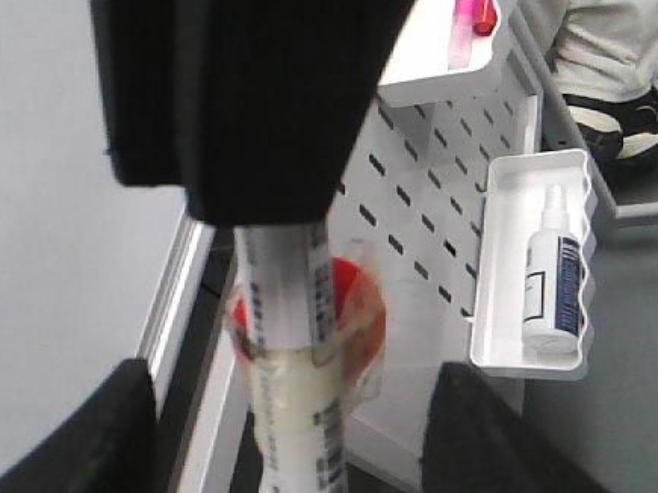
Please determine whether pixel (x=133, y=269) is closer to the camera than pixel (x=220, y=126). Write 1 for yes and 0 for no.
0
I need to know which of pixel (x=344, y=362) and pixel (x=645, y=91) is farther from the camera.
pixel (x=645, y=91)
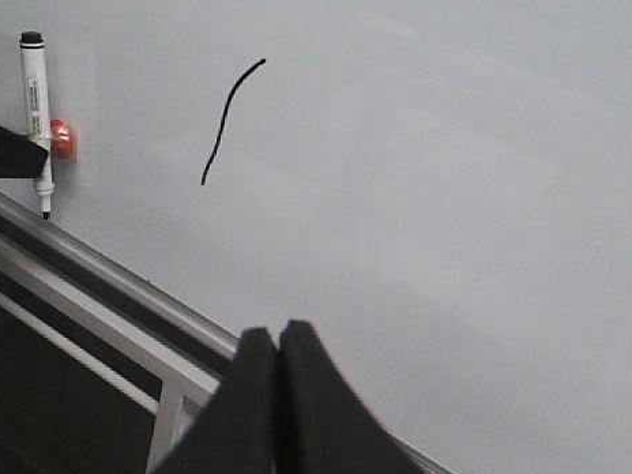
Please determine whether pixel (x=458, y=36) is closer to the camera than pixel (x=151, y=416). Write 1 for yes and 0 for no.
1
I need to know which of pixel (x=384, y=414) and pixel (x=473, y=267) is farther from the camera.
pixel (x=384, y=414)
